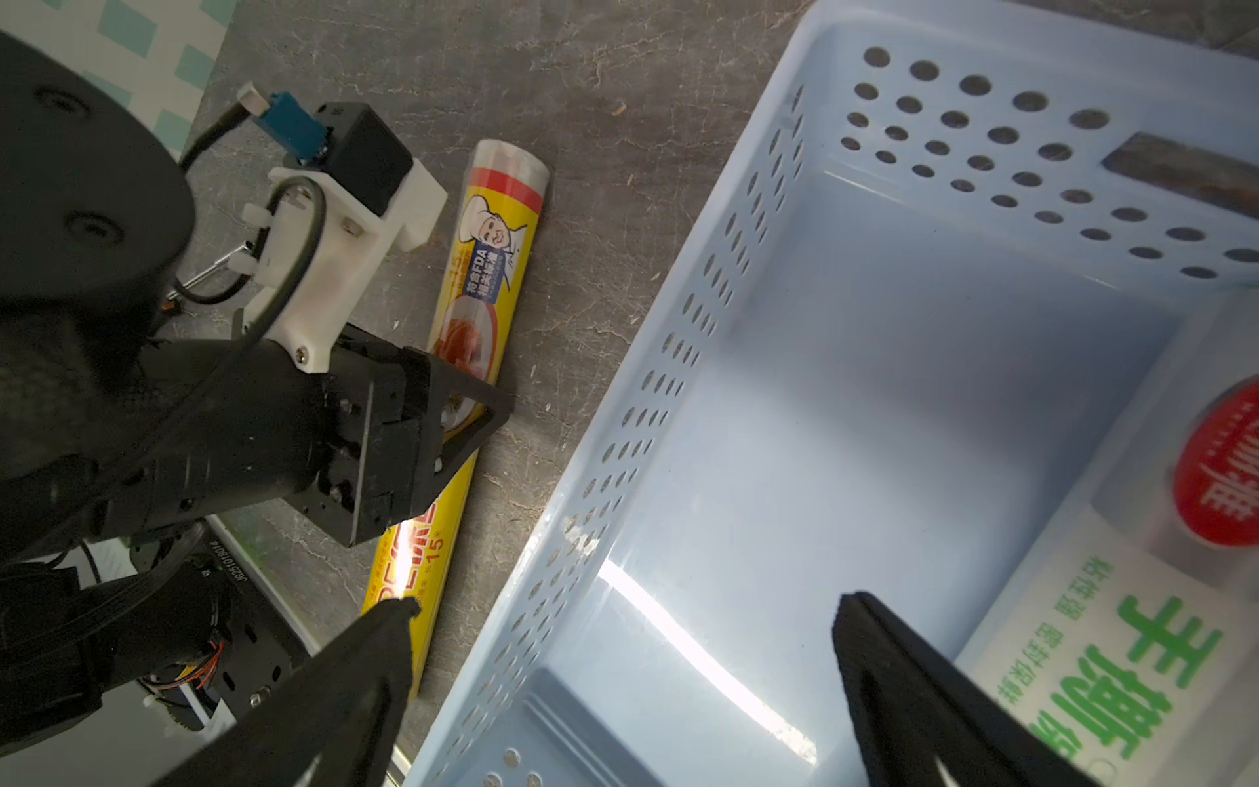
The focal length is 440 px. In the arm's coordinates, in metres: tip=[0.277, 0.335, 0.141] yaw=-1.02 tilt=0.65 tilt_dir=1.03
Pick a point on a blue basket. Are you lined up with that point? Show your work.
Blue basket: at (928, 290)
Where the gripper would land if it went straight down: (709, 522)
Gap right in the image ≈ 0.097 m
Gap up in the image ≈ 0.100 m
Image right, in the arm's axes = (cos(yaw), sin(yaw)) = (cos(-1.02), sin(-1.02)) = (0.523, -0.852)
Image up, in the arm's axes = (-sin(yaw), cos(yaw)) = (0.852, 0.523)
Move = gap right × image right + gap up × image up = 0.097 × (0.523, -0.852) + 0.100 × (0.852, 0.523) = (0.136, -0.030) m
Target = tip + move = (0.277, 0.335) + (0.136, -0.030) = (0.413, 0.305) m
Length of the move = √(0.136² + (-0.030)²) = 0.139 m
Lined up (within 0.02 m)? 0.139 ≥ 0.02, so no
